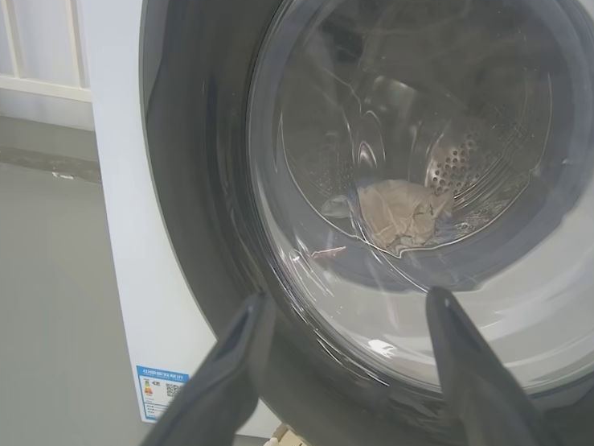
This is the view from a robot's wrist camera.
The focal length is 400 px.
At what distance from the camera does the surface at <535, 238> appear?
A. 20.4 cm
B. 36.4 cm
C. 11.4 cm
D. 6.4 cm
B.

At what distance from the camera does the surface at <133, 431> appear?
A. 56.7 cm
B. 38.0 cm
A.

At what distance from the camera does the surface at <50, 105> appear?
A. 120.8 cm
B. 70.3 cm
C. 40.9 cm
A.

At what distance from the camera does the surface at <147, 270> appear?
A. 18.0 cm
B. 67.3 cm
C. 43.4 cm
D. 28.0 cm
C.

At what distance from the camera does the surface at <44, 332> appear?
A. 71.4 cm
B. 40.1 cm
A.

